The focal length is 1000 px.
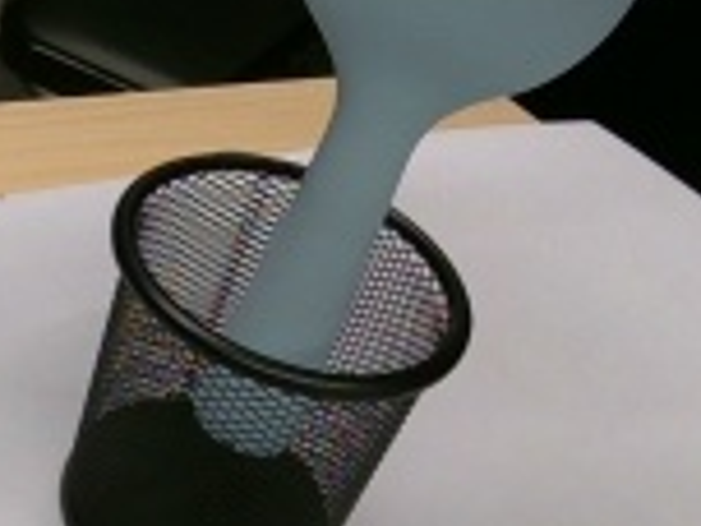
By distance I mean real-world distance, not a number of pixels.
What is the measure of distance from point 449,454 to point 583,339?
116mm

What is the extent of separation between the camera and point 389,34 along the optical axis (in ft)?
0.709

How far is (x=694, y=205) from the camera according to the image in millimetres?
603

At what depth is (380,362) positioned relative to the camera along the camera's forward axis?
0.893 ft

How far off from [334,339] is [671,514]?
0.180 m

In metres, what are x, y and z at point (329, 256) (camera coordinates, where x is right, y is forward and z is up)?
(-0.006, 0.246, 0.001)

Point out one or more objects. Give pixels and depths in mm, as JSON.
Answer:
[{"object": "narrow handle", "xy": [329, 260], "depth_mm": 246}]

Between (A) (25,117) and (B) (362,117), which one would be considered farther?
(A) (25,117)

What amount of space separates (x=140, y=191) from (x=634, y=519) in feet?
0.731

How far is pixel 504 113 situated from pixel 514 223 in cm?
16.1

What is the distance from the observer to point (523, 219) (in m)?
0.521

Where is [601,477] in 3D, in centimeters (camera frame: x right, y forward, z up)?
(9.0, 38.2, -8.0)

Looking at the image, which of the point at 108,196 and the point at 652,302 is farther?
the point at 652,302

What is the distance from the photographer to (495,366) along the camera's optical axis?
1.358 feet

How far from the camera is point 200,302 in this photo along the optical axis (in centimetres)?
28.9

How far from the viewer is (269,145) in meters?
0.538

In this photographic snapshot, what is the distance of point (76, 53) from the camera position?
0.983 metres

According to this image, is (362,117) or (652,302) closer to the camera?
(362,117)
